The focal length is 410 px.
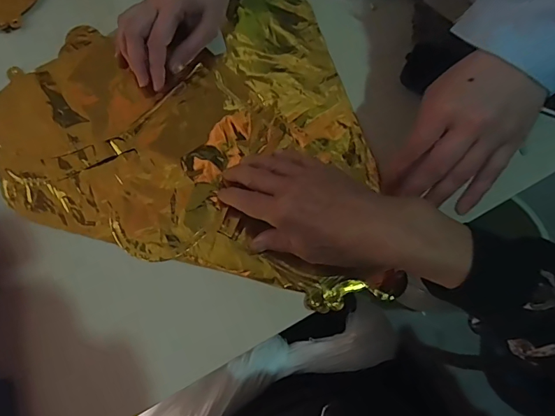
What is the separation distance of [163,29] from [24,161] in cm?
19.6

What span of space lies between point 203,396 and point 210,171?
0.265m

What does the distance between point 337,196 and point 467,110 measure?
0.396 ft

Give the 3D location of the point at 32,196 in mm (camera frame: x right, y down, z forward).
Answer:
(-241, -12, 369)

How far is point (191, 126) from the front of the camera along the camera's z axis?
42.4 cm

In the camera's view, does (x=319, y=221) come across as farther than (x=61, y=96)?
No

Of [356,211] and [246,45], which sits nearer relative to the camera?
[356,211]

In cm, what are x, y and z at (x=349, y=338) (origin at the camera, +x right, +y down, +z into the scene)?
(8.4, 16.0, 53.3)

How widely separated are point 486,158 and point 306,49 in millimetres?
224

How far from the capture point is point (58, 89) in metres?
0.414

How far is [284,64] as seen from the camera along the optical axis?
0.474 meters

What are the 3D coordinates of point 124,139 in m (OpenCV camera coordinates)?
(-0.160, -0.072, 0.406)

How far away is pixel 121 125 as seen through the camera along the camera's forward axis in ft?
1.351

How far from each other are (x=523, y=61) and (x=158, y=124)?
0.320 metres

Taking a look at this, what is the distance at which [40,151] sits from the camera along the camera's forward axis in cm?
38.9

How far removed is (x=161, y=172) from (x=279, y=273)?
0.152 metres

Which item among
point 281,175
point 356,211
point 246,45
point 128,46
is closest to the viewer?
point 356,211

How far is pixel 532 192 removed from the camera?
126.0 centimetres

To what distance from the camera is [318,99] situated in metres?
0.456

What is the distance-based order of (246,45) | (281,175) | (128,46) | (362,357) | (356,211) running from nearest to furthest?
(356,211) < (281,175) < (128,46) < (246,45) < (362,357)

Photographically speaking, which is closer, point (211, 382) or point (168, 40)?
point (168, 40)

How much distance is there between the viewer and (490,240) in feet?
1.128

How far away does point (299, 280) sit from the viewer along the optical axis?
38.8cm
